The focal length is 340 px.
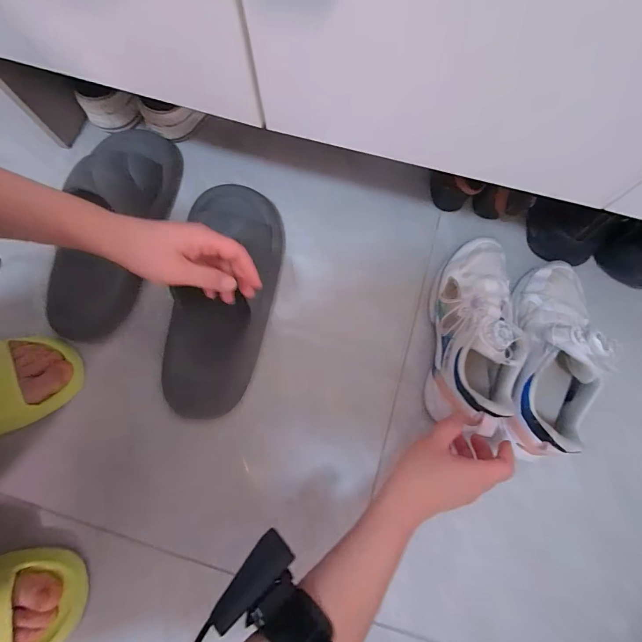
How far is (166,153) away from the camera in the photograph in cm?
48.8

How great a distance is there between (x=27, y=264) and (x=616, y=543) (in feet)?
2.725

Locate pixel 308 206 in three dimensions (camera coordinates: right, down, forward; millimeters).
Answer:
(-19, -170, 507)

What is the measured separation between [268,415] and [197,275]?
218 millimetres

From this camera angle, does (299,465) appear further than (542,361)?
Yes

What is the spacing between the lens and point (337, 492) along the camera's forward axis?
40.8 cm

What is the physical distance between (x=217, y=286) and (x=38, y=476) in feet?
1.098

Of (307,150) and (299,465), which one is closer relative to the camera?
(299,465)

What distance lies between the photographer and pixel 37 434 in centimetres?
41.7

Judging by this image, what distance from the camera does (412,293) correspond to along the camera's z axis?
0.462 m

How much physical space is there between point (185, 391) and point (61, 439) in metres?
0.163

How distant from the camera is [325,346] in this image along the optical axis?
1.531 feet

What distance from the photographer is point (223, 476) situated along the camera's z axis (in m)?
0.419

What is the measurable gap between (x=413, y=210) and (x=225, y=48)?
11.92 inches

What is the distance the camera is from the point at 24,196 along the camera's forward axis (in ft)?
0.874

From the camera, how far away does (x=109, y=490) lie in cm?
41.1

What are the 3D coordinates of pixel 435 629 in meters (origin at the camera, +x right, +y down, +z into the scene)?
(0.126, 0.341, 0.374)

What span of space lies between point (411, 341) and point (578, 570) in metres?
0.311

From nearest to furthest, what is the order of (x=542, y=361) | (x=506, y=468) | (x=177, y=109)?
(x=506, y=468)
(x=542, y=361)
(x=177, y=109)

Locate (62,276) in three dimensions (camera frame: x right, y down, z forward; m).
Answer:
(-0.331, -0.057, 0.435)

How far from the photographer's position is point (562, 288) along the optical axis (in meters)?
0.403

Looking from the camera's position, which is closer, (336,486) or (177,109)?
(336,486)

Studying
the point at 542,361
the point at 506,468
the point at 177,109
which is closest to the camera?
the point at 506,468
